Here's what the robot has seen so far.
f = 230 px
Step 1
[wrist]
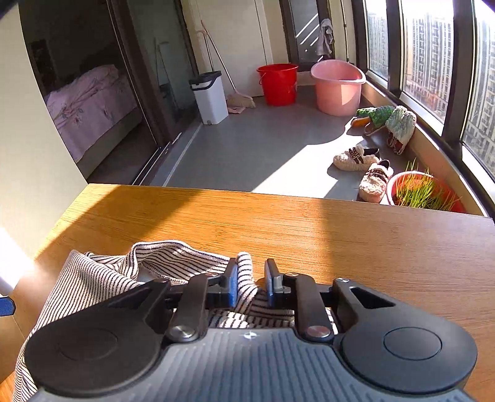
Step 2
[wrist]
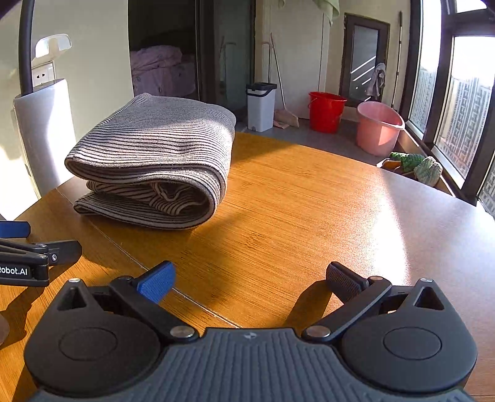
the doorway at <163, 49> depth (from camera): 146.3 cm
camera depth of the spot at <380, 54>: 153.2 cm
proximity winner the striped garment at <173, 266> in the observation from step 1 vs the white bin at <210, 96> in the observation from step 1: the striped garment
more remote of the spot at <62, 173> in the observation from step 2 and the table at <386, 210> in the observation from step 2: the spot at <62, 173> in the observation from step 2
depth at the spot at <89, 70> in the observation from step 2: 46.7 cm
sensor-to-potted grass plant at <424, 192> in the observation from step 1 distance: 70.4 cm
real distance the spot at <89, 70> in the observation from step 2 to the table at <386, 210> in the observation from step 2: 79.5 cm
